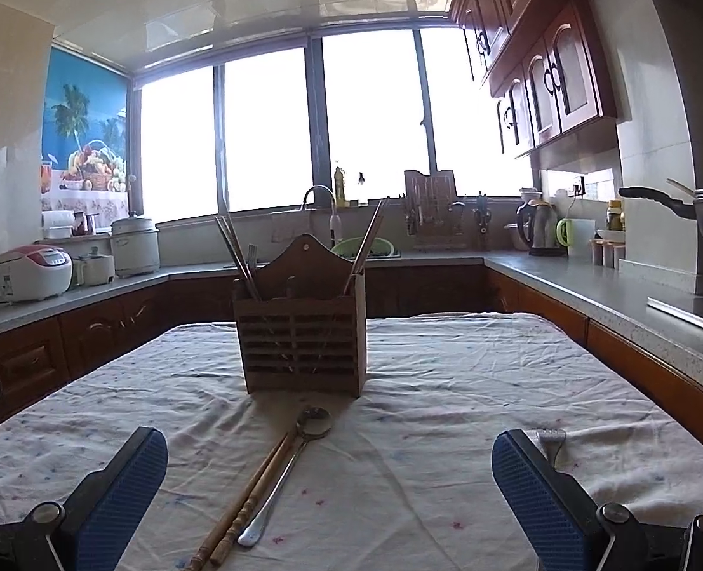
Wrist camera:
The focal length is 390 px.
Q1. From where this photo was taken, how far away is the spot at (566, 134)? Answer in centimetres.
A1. 119.0

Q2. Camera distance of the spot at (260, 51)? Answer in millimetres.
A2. 2239

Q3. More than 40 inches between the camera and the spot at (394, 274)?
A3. Yep.

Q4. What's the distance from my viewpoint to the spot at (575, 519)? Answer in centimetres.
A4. 6.0

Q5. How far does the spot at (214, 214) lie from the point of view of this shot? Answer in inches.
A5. 95.6

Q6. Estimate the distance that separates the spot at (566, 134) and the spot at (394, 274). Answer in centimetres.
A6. 89.4

